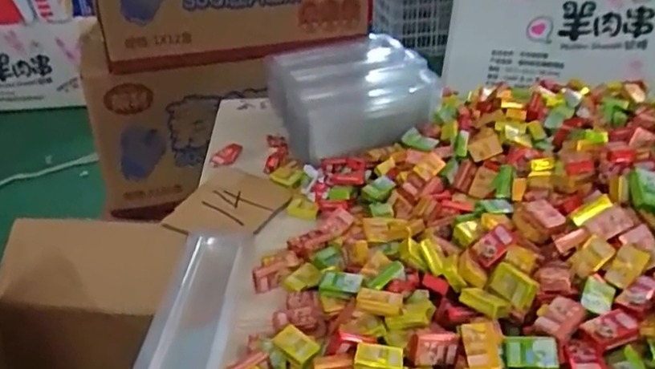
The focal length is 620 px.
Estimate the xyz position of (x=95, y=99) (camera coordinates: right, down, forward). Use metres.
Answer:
(-0.394, -0.145, 1.048)

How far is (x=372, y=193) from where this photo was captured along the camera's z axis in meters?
0.508

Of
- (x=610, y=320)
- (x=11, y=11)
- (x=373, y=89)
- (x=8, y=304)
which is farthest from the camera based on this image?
(x=11, y=11)

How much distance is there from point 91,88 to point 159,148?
15.7 centimetres

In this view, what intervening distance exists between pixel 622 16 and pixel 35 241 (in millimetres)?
916

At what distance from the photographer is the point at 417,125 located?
572 mm

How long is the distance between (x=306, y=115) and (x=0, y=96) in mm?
1975

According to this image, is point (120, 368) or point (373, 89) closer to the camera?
point (373, 89)

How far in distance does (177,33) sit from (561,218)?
77.7 centimetres

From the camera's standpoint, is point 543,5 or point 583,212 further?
point 543,5

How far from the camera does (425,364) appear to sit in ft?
1.117

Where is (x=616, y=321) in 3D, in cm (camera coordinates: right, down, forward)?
(15.2, 7.2, 32.4)

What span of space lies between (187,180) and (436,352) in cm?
83.6

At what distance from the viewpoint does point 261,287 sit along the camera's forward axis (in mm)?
435

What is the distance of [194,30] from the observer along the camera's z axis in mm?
985

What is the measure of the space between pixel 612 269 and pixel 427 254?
0.360ft

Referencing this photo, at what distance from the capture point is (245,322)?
0.412 meters

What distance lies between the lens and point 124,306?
36.43 inches

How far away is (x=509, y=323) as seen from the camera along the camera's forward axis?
35.9cm

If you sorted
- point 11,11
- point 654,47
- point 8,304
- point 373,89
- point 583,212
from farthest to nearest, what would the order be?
1. point 11,11
2. point 8,304
3. point 654,47
4. point 373,89
5. point 583,212

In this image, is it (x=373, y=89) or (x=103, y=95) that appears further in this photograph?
(x=103, y=95)

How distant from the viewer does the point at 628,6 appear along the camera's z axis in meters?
0.820

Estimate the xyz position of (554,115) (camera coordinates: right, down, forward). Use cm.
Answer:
(19.1, -5.8, 51.9)
